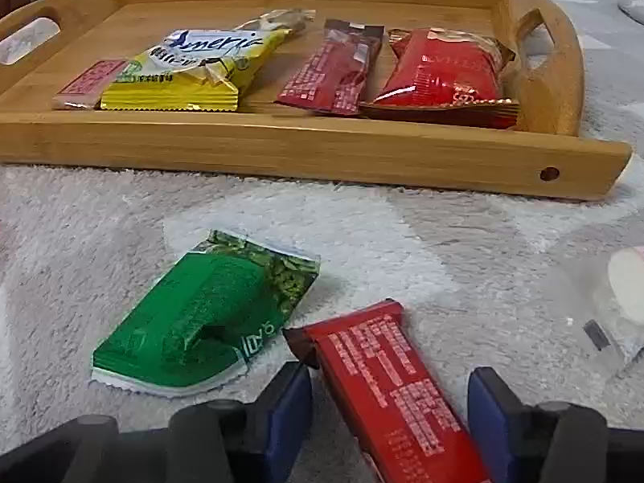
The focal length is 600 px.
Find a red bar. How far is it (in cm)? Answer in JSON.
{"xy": [408, 411], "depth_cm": 15.1}
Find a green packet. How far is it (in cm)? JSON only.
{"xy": [203, 316], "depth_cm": 16.6}
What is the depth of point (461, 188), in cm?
24.3
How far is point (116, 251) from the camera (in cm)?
21.4
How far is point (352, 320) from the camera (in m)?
0.173
